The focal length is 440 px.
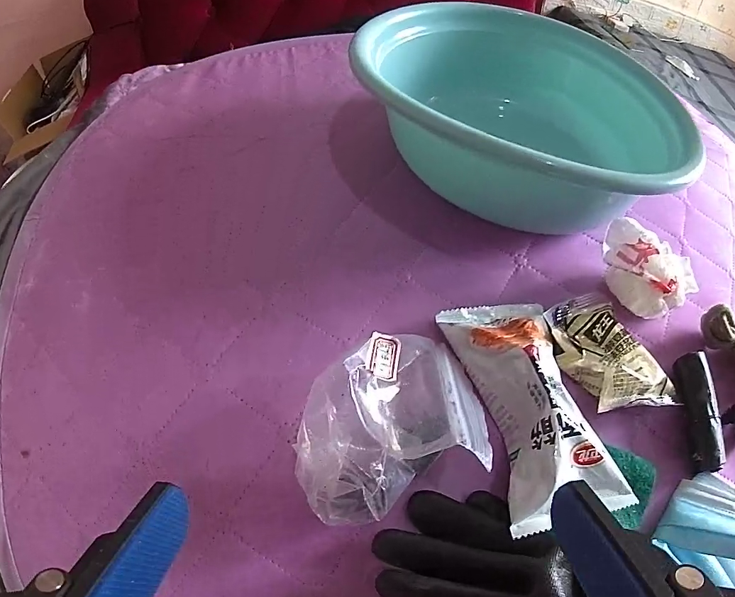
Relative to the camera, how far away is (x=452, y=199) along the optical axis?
0.967 feet

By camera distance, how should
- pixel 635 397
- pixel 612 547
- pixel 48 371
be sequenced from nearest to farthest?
pixel 612 547
pixel 635 397
pixel 48 371

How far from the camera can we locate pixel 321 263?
28.0cm

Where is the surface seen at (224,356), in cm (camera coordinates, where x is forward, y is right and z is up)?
(24.1, -8.3, -3.2)

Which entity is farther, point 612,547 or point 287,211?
point 287,211

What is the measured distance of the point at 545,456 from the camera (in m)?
0.178

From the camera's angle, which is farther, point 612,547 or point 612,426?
point 612,426

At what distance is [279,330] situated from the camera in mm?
252

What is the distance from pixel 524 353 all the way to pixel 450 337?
4.9 cm

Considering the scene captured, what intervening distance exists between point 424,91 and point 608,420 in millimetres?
305

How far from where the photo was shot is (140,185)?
319 mm

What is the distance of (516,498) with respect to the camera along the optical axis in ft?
0.576

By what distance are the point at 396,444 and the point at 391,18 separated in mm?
328

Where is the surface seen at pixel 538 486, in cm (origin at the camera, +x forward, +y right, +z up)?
(17.3, 7.8, -8.3)

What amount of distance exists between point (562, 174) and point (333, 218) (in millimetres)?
158

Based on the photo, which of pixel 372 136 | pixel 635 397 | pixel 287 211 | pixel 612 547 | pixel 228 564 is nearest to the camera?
pixel 612 547

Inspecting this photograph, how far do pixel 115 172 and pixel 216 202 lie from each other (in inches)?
4.64

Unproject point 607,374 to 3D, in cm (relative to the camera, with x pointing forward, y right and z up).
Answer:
(21.5, 13.4, -3.8)

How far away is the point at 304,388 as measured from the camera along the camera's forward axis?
233 mm

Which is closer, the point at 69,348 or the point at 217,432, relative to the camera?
the point at 217,432

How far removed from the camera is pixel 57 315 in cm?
25.0

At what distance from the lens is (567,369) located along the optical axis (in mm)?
236

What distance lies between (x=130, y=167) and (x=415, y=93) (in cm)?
25.6
